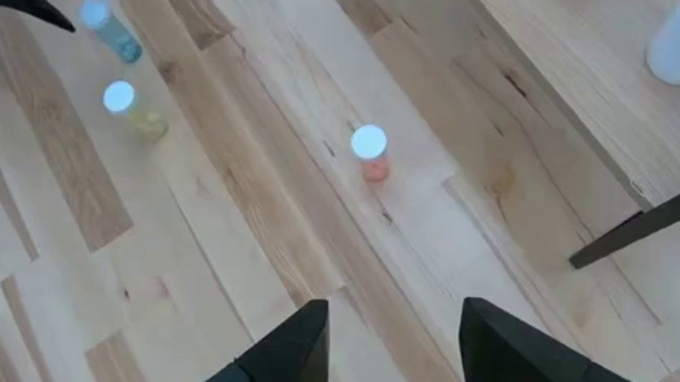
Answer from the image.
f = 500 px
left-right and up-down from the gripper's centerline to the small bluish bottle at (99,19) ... 0.222 metres left, then 0.079 metres up
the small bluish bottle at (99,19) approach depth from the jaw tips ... 0.362 metres
